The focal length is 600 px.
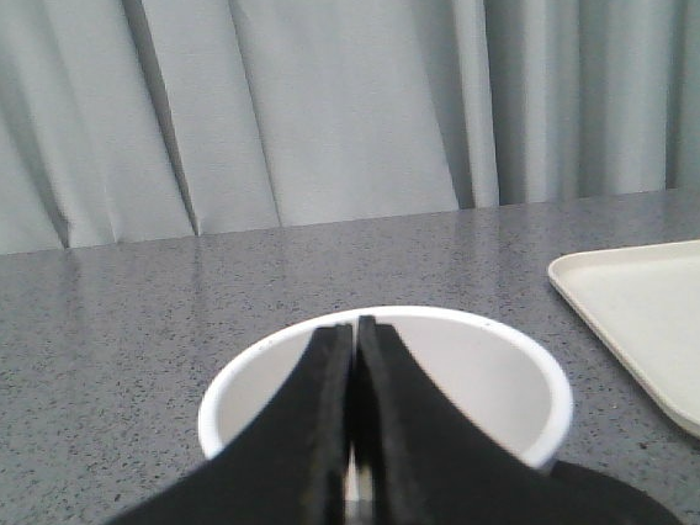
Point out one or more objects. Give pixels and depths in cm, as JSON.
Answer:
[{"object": "white mug", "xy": [476, 374], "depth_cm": 19.7}]

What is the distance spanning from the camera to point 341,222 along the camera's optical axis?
0.641 meters

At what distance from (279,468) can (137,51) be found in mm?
611

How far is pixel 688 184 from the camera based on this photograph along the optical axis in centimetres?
66.9

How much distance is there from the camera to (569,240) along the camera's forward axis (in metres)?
0.508

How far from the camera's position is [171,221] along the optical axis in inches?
25.32

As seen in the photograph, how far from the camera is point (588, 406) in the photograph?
29.2cm

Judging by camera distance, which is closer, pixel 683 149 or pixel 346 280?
pixel 346 280

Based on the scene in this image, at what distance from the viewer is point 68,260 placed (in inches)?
23.97

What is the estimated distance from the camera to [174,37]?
22.15 inches

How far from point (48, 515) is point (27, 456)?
0.054 metres

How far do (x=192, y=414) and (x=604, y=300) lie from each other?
25.9 centimetres

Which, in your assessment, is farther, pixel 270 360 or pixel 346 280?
pixel 346 280

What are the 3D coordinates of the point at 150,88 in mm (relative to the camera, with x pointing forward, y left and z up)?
(607, 202, 177)

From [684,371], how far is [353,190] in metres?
0.391

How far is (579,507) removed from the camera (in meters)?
0.062

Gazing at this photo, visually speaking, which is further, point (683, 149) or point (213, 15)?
point (683, 149)

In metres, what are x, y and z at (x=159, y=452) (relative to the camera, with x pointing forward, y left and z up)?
(0.295, 0.090, -0.090)
